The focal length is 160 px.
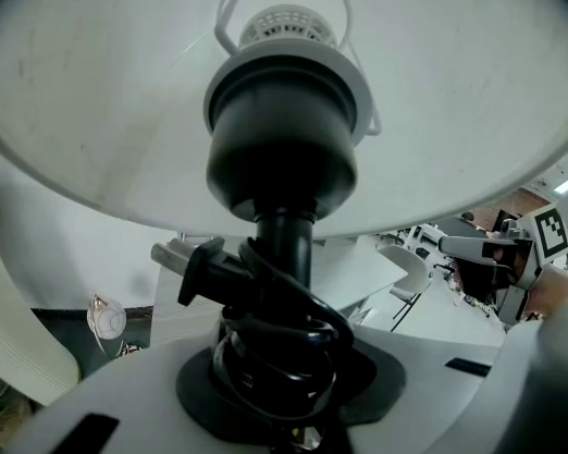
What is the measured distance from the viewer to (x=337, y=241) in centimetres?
89.5

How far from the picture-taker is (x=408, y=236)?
2.133 metres

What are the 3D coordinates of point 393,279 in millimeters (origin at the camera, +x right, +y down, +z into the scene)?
(500, 231, 646)

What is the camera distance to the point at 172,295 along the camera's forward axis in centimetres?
43.9

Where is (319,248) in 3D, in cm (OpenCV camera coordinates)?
(17.2, 10.5, 78.1)

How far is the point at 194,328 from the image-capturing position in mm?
366

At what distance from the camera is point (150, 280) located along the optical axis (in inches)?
23.31

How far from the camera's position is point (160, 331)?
34.0cm

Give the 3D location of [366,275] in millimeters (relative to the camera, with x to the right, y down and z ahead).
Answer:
(352, 205, 639)

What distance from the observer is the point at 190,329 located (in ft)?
1.188

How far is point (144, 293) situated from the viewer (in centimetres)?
59.3

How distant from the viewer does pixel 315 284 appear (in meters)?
0.549
